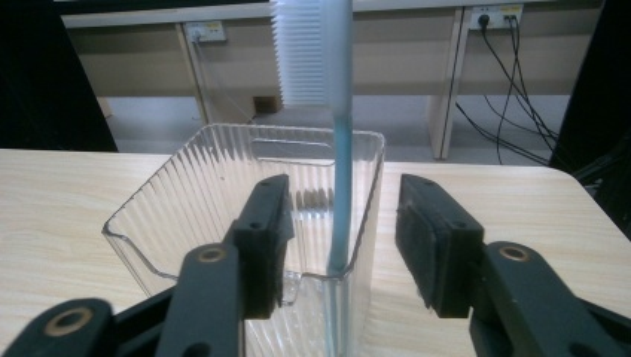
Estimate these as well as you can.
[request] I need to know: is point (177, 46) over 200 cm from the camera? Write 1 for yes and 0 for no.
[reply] 0
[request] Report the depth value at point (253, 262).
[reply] 7.2 cm.
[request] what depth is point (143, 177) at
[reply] 37.5 cm.
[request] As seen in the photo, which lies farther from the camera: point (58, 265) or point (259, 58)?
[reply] Point (259, 58).
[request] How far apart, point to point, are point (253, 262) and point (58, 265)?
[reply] 28.4 cm.
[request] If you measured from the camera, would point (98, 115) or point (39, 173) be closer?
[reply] Point (39, 173).
